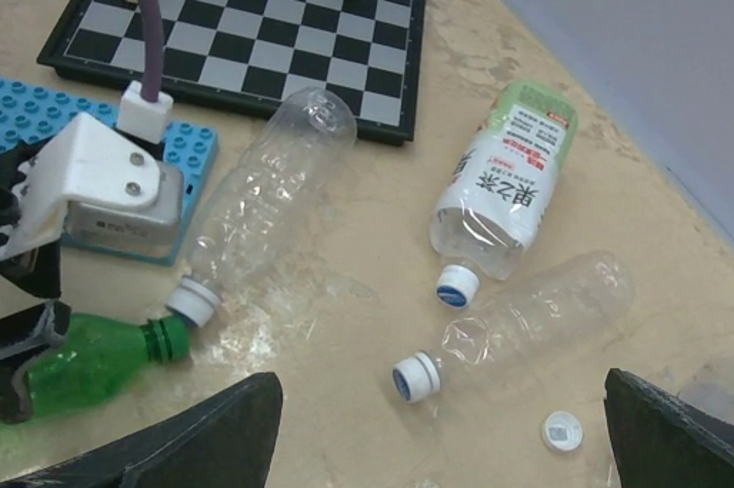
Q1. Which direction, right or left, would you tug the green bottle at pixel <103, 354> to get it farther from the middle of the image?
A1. Left

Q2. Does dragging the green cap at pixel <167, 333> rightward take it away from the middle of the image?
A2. No

